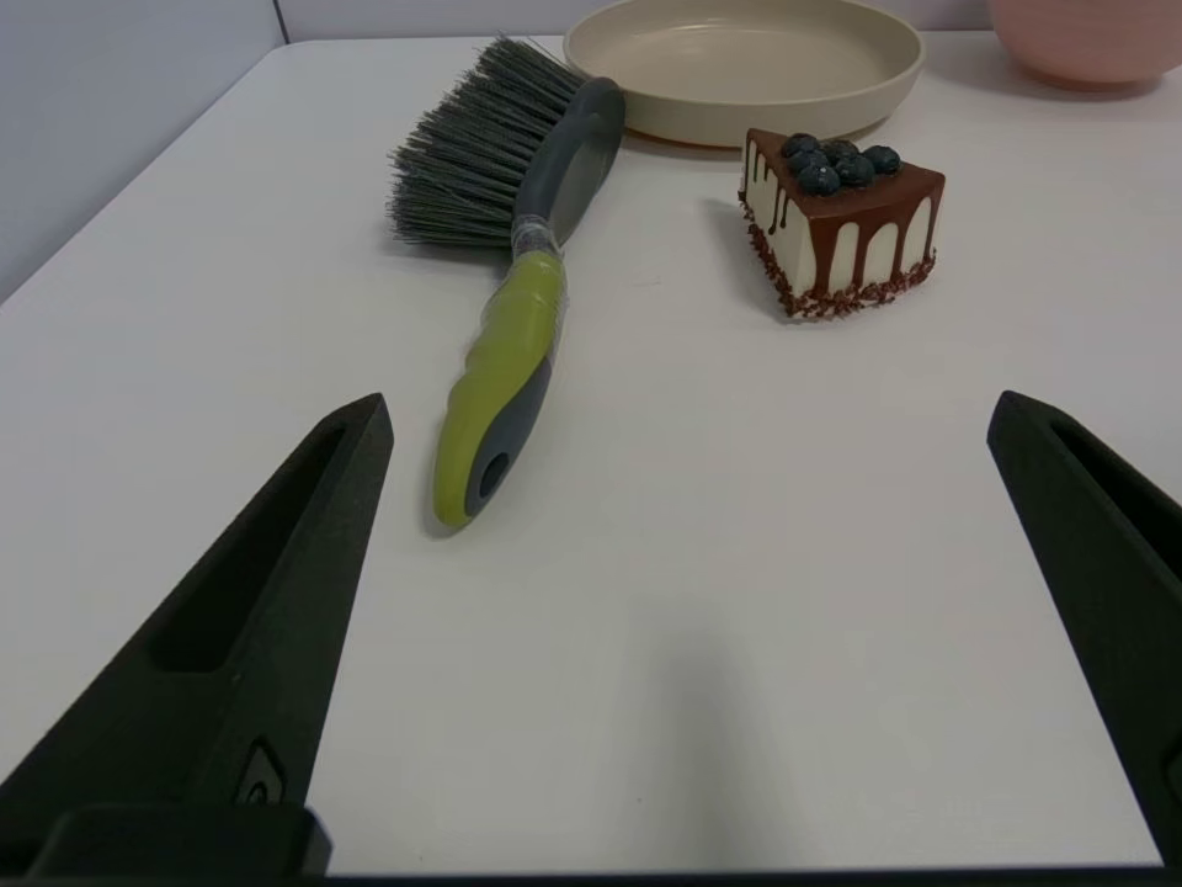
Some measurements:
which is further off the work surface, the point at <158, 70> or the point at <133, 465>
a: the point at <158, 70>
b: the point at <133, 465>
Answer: a
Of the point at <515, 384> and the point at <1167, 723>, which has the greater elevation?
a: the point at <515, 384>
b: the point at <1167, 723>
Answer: b
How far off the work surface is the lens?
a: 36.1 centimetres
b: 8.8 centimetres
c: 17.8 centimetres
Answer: c
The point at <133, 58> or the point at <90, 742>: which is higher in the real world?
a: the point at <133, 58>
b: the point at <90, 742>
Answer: b
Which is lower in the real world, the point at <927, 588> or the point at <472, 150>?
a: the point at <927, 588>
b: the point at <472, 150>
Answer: a
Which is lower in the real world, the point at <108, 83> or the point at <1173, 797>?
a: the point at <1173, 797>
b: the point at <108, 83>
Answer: b
